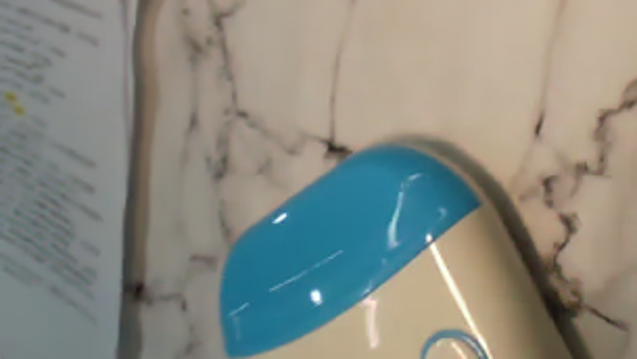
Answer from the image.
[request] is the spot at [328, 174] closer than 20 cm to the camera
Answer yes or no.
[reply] No
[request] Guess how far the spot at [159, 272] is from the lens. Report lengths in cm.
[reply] 48.5 cm
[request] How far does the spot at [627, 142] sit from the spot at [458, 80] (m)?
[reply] 0.067 m
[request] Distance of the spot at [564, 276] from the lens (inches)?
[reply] 12.7 in
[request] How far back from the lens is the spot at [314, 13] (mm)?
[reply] 379 mm
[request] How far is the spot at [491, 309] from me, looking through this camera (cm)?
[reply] 31.6 cm
